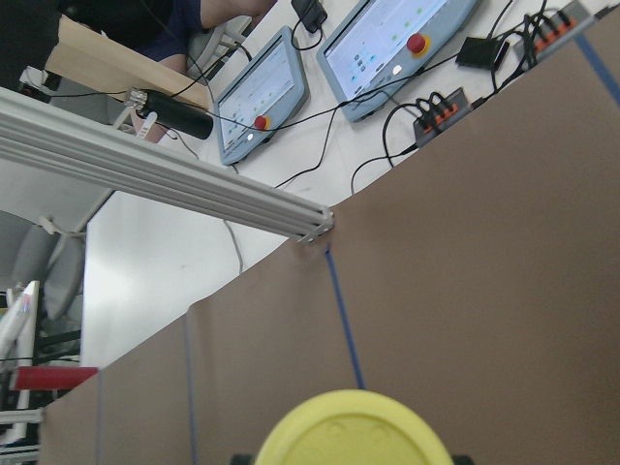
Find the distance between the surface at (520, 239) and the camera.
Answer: 488 millimeters
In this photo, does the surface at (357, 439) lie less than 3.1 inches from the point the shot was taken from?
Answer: nope
